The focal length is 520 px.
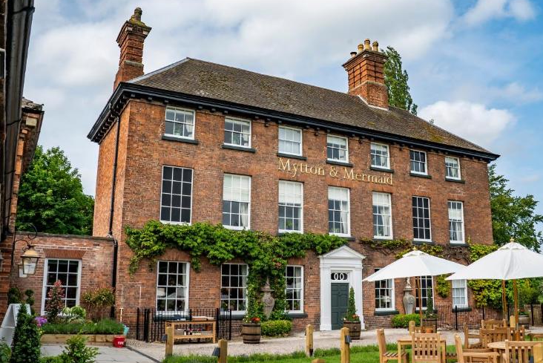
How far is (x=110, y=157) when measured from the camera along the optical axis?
21318 millimetres

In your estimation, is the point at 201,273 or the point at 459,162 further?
the point at 459,162

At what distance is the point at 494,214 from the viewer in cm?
3621

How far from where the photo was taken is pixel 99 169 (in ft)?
77.7

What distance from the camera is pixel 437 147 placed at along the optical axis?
24.9 metres

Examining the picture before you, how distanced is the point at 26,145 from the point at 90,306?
7.79m

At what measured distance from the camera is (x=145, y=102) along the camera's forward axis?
18862 mm

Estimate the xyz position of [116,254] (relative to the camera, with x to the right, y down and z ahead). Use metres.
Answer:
(-5.24, 2.47, 18.13)

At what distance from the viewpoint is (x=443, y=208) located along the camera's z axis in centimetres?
2452

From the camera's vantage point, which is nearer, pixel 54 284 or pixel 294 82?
pixel 54 284

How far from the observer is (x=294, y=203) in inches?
829

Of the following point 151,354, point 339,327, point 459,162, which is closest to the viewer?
point 151,354

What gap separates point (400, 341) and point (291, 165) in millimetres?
11949

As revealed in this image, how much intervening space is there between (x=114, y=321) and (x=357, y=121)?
43.5 ft

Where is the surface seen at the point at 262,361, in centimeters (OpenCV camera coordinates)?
(-21, 428, 1245)

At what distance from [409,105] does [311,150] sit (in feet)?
63.2

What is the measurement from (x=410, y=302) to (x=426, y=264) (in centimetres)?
967

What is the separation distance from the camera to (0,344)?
22.9ft

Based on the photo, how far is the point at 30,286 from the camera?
1695 cm

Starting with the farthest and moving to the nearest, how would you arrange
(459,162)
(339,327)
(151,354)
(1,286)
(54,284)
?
(459,162), (339,327), (54,284), (151,354), (1,286)

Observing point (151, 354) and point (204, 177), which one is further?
point (204, 177)

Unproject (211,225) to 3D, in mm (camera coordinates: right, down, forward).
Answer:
(-2144, 1568, 18919)

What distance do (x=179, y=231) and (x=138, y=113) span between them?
172 inches
